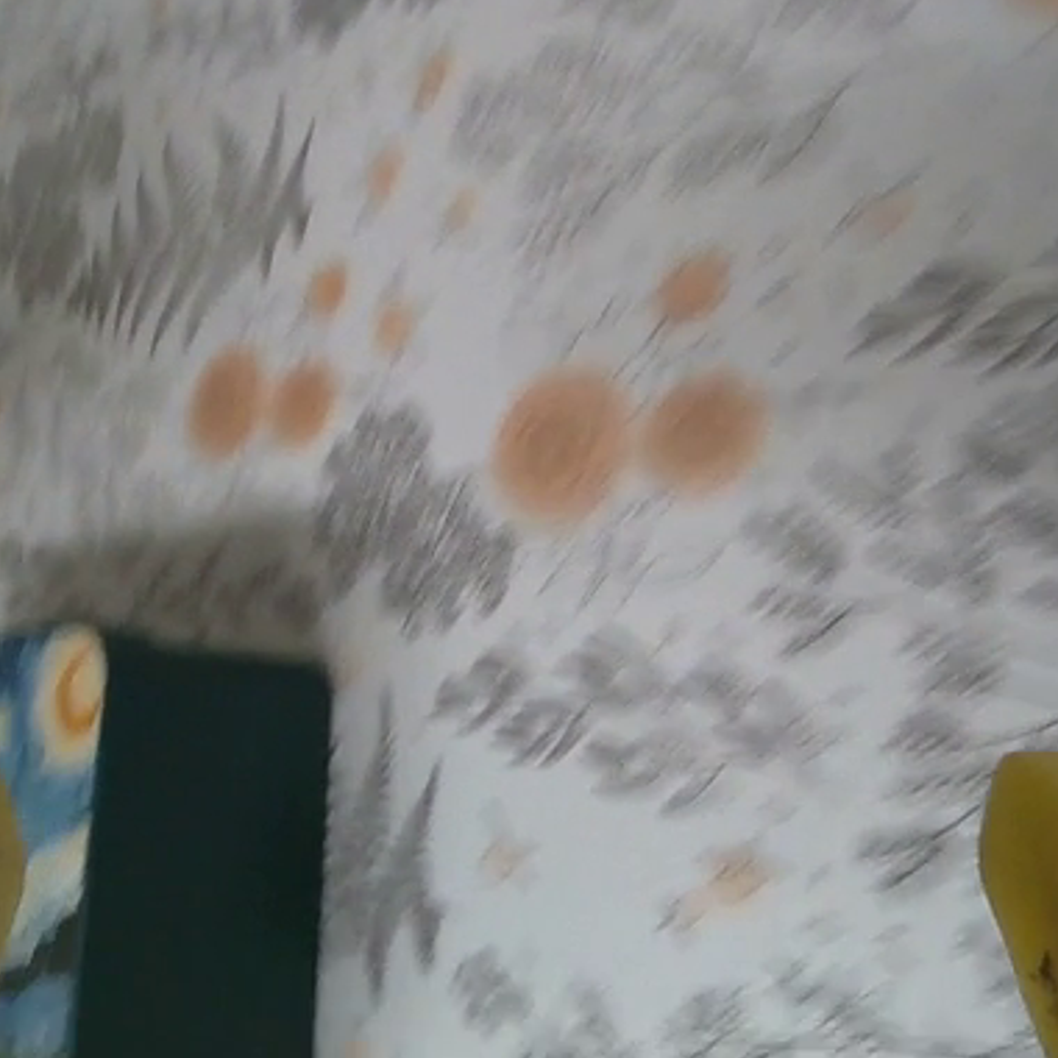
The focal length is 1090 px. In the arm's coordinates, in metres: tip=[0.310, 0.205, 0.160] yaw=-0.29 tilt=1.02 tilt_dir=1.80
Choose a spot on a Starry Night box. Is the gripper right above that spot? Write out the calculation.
Starry Night box: at (160, 769)
Spot straight below the gripper: (998, 818)
Gap right in the image: about -0.174 m
Gap up in the image: about 0.016 m
Image right, in the arm's axes = (cos(yaw), sin(yaw)) = (cos(-0.29), sin(-0.29)) = (0.958, -0.286)
Image up, in the arm's axes = (-sin(yaw), cos(yaw)) = (0.286, 0.958)
Move = gap right * image right + gap up * image up = -0.174 * (0.958, -0.286) + 0.016 * (0.286, 0.958) = (-0.162, 0.065) m
New position = tip + move = (0.310, 0.205) + (-0.162, 0.065) = (0.148, 0.270) m
Distance to move = sqrt((-0.162)^2 + 0.065^2) = 0.175 m
Lined up (within 0.02 m)? 0.175 >= 0.02, so no
